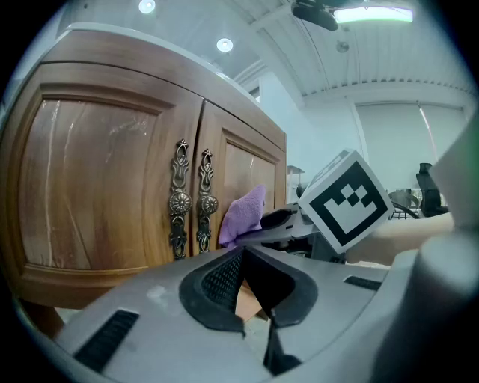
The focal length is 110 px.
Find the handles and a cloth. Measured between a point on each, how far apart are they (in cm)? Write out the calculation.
Handles: at (178, 202), depth ≈ 10.1 cm
Cloth: at (243, 215), depth ≈ 15.7 cm
Difference across the image ≈ 6.8 cm
Depth difference = 15.7 − 10.1 = 5.6 cm
Distance = √(difference across the image² + depth difference²) = √(6.8² + 5.6²) = 8.8 cm
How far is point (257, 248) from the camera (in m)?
0.10
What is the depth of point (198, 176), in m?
0.14
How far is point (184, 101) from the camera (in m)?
0.12
